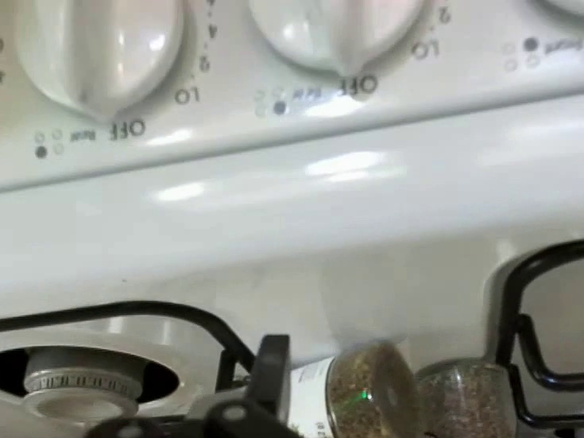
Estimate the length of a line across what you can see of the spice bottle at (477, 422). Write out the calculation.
Real span ≈ 3.7 cm
Opposite edges: (427, 427), (515, 420)
Span in pixels = sqrt((515 - 427)^2 + (427 - 420)^2) = 88 px
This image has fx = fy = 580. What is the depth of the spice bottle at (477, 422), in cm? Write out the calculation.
Depth = focal length * real span / span in pixels = 580 * 3.7 / 88 = 24.4 cm
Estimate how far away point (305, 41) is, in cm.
15.7
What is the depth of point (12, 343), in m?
0.27
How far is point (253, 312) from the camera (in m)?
0.21
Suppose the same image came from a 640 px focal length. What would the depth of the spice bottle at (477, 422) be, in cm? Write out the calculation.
Depth = focal length * real span / span in pixels = 640 * 3.7 / 88 = 26.9 cm
